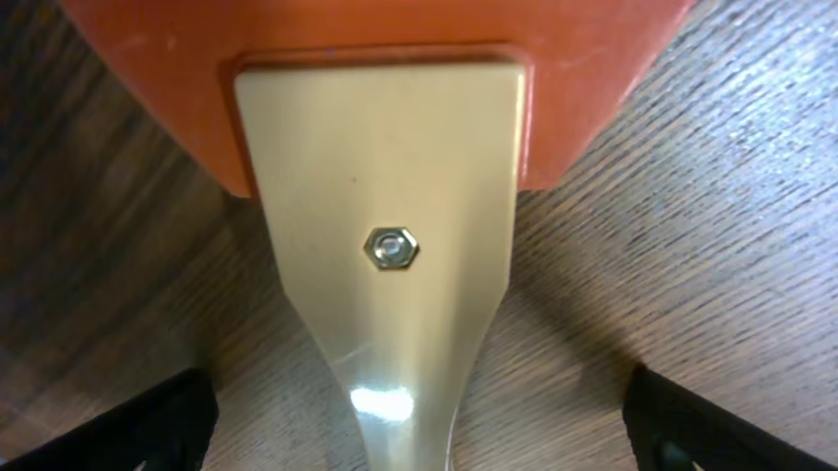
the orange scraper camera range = 51 millimetres
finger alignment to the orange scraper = left by 5 millimetres, up by 63 millimetres
